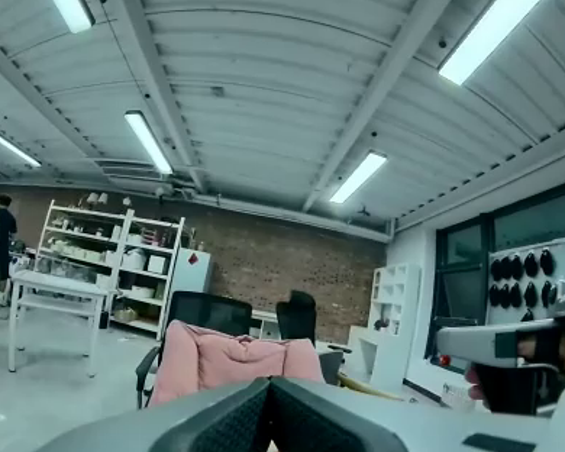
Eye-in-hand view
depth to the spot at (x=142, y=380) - 59 centimeters
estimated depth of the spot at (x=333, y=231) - 422 centimeters
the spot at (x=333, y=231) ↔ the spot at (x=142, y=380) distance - 397 centimeters
